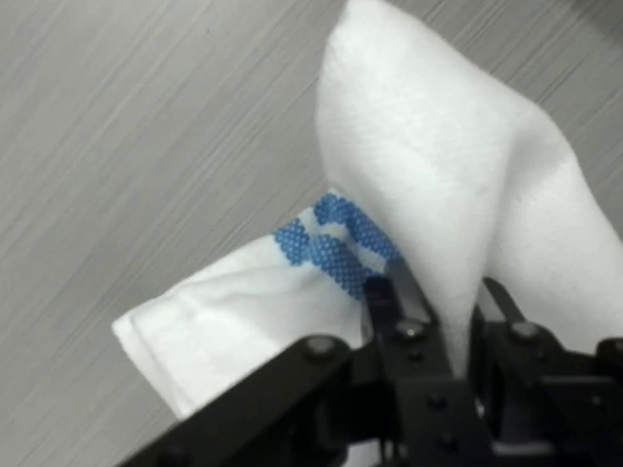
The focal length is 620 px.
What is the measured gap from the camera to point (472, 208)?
14.6 cm

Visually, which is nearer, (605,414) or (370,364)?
(605,414)

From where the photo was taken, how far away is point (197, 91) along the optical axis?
0.850 feet

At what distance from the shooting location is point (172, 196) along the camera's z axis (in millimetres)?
270

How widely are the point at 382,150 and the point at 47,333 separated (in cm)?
20.7

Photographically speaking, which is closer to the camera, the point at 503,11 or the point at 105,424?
the point at 503,11

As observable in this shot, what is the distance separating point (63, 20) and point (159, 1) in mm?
41

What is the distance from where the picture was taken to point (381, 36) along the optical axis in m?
0.152

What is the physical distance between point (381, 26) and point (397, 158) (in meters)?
0.033

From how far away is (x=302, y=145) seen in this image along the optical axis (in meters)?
0.264

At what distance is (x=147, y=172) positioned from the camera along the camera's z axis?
0.268 meters

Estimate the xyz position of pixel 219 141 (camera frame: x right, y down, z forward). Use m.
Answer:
(-0.039, -0.039, 0.264)

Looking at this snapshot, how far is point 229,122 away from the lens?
26.2 cm

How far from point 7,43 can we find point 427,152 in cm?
19.6

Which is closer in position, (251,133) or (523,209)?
(523,209)

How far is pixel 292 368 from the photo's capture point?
11.3cm

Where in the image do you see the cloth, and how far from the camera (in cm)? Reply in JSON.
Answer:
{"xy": [414, 114], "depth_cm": 14.9}

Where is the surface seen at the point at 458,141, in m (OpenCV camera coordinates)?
(0.035, -0.022, 0.147)
